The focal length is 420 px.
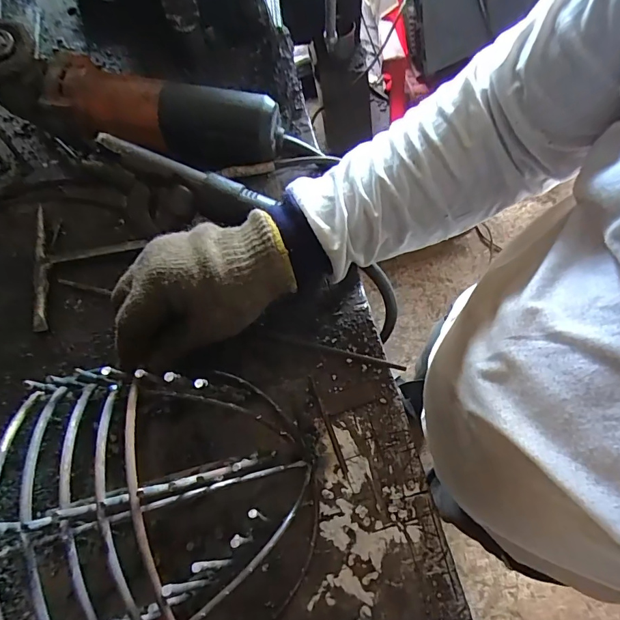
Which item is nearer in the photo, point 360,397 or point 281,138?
point 360,397

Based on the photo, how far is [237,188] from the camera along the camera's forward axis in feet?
1.264

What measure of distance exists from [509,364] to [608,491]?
0.085 meters

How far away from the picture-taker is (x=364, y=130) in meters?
1.522

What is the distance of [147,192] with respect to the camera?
382 millimetres

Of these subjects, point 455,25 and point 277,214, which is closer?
point 277,214

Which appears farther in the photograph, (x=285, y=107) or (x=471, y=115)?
(x=285, y=107)

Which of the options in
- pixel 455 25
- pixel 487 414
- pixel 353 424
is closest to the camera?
pixel 487 414

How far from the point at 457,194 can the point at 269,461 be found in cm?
25.7

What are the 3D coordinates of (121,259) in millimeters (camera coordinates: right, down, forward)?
(-178, -47, 416)

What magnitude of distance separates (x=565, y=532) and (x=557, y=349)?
108mm

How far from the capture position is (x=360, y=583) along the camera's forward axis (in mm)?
301

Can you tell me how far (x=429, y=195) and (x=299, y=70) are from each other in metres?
1.541

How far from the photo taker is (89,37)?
20.69 inches

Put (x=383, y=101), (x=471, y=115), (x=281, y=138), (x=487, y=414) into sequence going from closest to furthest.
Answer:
(x=487, y=414) < (x=471, y=115) < (x=281, y=138) < (x=383, y=101)

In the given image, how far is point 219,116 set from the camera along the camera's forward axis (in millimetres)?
406

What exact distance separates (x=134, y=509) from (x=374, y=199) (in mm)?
258

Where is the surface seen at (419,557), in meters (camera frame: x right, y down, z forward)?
(0.085, 0.192, 0.304)

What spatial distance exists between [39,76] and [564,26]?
418 millimetres

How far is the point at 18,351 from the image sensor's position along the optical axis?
0.392 m

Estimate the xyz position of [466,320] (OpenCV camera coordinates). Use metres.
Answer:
(0.120, 0.009, 0.313)

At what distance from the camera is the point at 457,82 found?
1.004 ft

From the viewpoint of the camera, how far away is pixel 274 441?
1.146 ft
